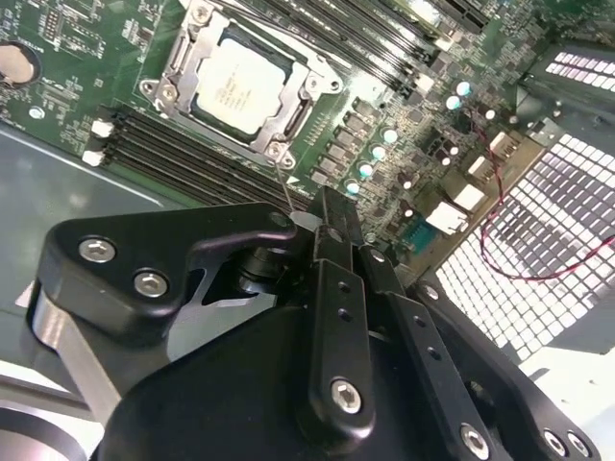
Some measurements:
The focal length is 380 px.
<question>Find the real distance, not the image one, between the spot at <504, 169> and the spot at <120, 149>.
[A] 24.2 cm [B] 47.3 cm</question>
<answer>[A] 24.2 cm</answer>
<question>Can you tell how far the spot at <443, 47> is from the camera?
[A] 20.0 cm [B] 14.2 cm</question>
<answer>[A] 20.0 cm</answer>
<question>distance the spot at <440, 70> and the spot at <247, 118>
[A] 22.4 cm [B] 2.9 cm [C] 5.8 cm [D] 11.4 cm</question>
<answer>[D] 11.4 cm</answer>
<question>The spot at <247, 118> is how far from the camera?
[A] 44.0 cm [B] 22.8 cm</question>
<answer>[B] 22.8 cm</answer>
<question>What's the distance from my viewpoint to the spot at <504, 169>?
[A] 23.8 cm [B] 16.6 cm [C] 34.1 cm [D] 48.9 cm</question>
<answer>[A] 23.8 cm</answer>
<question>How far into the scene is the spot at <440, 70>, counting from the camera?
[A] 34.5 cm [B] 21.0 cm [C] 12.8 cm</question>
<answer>[B] 21.0 cm</answer>
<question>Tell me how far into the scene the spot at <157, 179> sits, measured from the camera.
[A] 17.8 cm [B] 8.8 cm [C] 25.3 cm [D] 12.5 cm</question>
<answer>[C] 25.3 cm</answer>
